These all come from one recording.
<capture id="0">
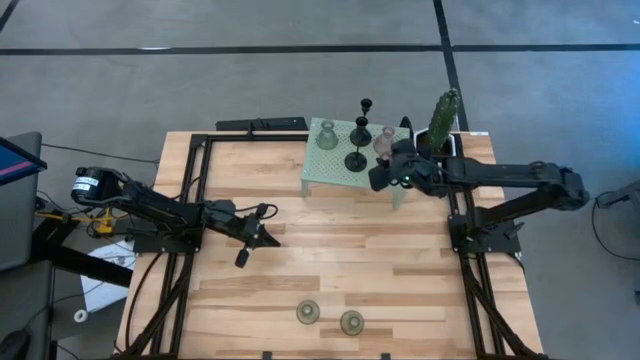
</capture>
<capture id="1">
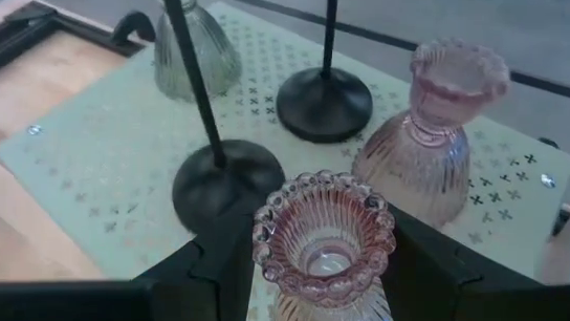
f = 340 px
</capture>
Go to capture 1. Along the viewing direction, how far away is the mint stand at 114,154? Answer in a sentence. The z-distance from the camera to the mint stand at 114,154 is 22.8 centimetres.
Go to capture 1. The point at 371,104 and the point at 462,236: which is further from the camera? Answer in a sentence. From the camera's viewpoint, the farther of the point at 371,104 and the point at 462,236 is the point at 371,104.
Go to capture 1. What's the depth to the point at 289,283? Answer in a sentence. From the lens, the point at 289,283 is about 8.4 centimetres away.
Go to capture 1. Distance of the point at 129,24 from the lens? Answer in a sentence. Relative to the camera, the point at 129,24 sits at a depth of 52.9 centimetres.
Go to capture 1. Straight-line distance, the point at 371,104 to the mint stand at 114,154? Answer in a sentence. The Euclidean distance from the point at 371,104 to the mint stand at 114,154 measures 17.8 centimetres.
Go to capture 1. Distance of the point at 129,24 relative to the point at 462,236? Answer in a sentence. The distance of the point at 462,236 from the point at 129,24 is about 54.7 centimetres.
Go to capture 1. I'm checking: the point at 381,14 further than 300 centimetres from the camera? no
